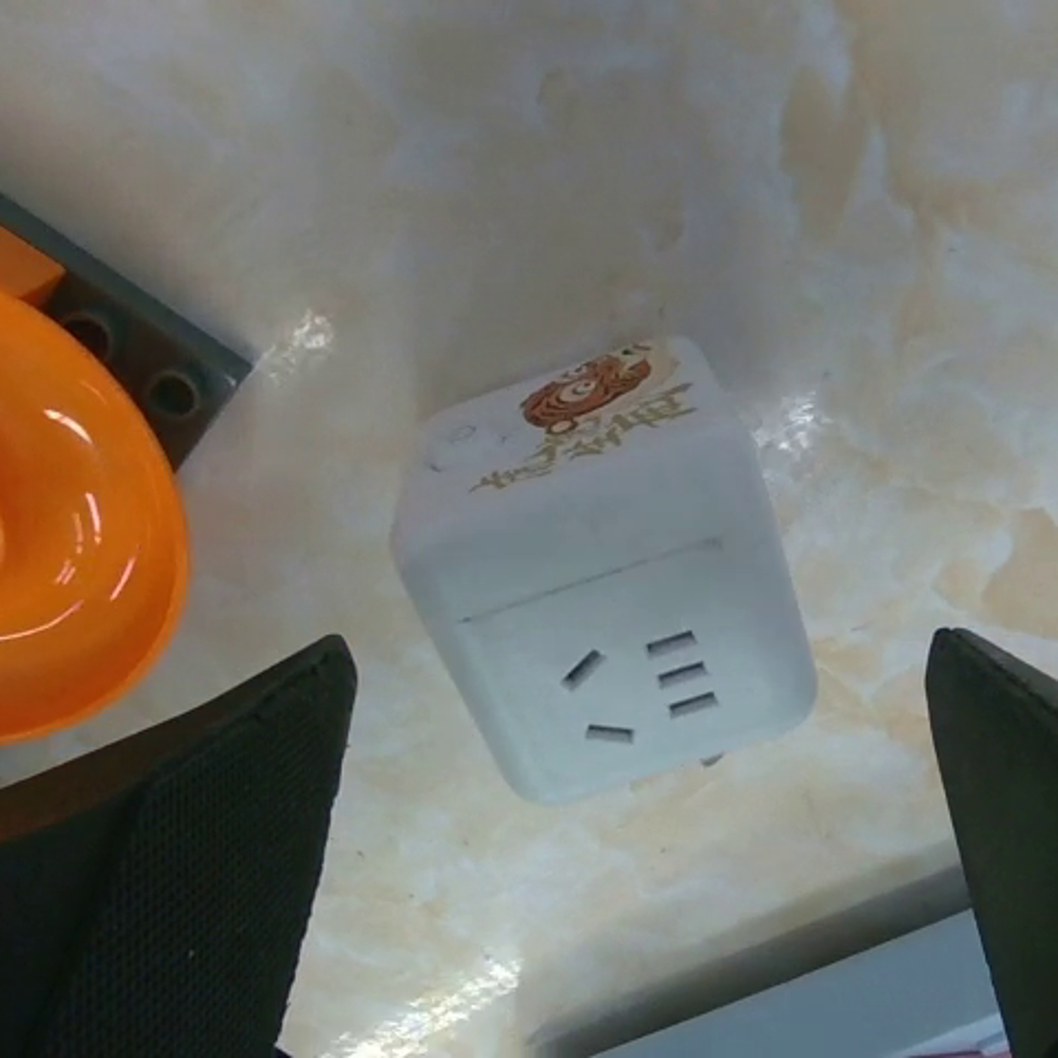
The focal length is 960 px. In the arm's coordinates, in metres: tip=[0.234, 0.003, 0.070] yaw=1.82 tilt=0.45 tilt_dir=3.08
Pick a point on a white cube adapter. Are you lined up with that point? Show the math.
White cube adapter: pixel (587, 552)
Where the gripper would land: (646, 652)
Gap right in the picture ≈ -0.009 m
Gap up in the picture ≈ 0.019 m
Picture right, in the arm's axes = (cos(yaw), sin(yaw)) = (cos(1.82), sin(1.82)) = (-0.247, 0.969)
Picture up, in the arm's axes = (-sin(yaw), cos(yaw)) = (-0.969, -0.247)
Move = gap right · picture right + gap up · picture up = -0.009 · (-0.247, 0.969) + 0.019 · (-0.969, -0.247) = (-0.016, -0.013) m
Target = tip + move = (0.234, 0.003) + (-0.016, -0.013) = (0.218, -0.010) m
Distance to move = √((-0.016)² + (-0.013)²) = 0.021 m
Lined up (within 0.02 m)? 0.021 ≥ 0.02, so no
